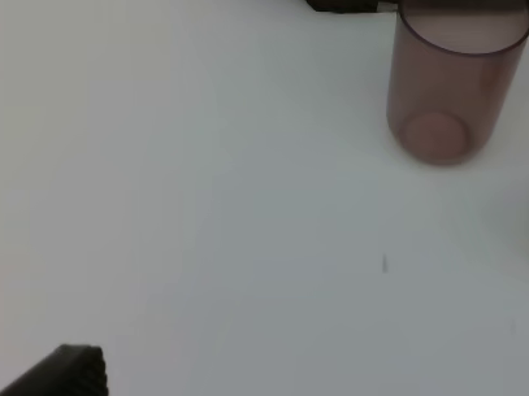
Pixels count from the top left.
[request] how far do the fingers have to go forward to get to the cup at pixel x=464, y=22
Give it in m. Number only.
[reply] 0.303
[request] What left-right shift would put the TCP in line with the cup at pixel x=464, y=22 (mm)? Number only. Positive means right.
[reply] 61
